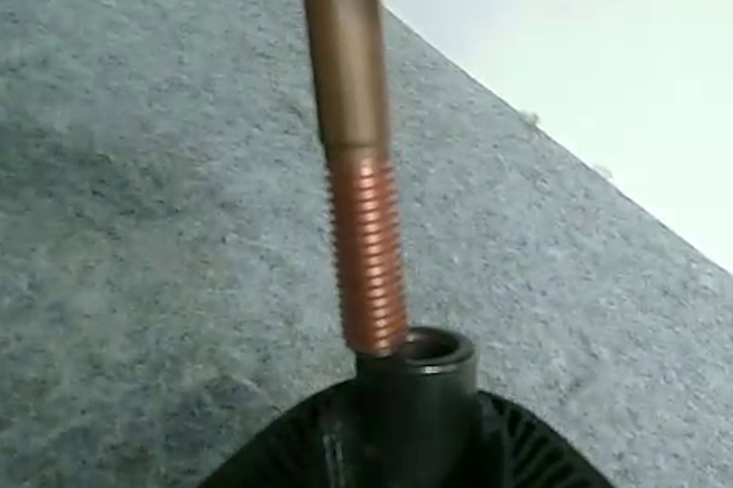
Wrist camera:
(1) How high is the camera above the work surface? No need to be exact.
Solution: The camera is at 20cm.
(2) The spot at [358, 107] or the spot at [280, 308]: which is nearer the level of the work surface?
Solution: It's the spot at [280, 308].
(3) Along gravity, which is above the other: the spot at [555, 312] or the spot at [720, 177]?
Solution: The spot at [720, 177] is higher.
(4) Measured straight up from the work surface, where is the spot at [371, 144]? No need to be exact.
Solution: It's 15cm up.
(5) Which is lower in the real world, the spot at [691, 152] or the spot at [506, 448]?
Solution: It's the spot at [691, 152].
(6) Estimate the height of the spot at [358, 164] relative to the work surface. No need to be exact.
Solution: It's 14cm up.
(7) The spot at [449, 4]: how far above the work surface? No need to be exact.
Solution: It's 3cm up.
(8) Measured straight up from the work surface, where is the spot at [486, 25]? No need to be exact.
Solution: Its height is 3cm.
